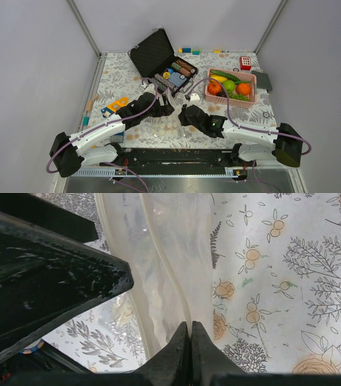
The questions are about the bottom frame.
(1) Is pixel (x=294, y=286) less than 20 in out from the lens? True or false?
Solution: true
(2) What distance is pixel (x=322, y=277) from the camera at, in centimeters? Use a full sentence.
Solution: Relative to the camera, pixel (x=322, y=277) sits at a depth of 22.1 cm.
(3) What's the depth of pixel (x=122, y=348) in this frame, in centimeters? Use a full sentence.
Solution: From the lens, pixel (x=122, y=348) is about 31.4 cm away.
